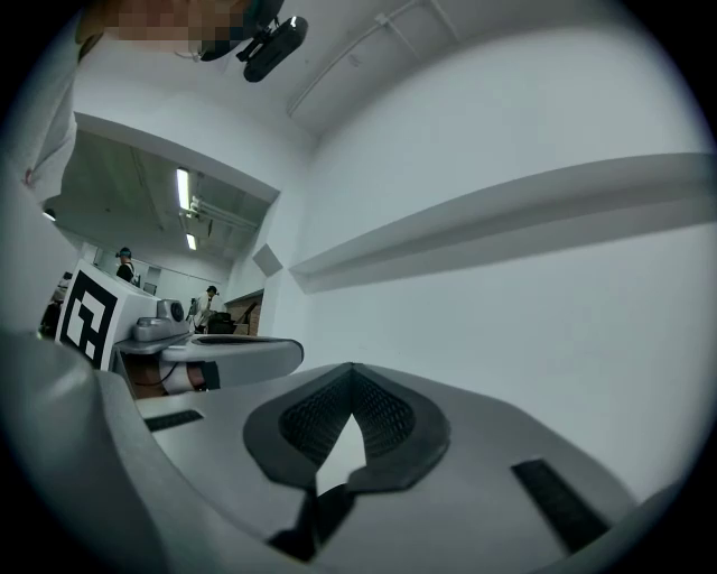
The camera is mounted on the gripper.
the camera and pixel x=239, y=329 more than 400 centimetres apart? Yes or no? no
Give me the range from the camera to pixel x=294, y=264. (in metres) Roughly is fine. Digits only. 1.04
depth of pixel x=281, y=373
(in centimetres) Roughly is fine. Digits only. 12
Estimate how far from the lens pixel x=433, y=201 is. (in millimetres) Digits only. 455
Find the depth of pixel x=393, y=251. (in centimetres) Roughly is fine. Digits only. 72
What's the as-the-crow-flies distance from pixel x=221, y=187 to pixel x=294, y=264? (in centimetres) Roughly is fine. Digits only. 305
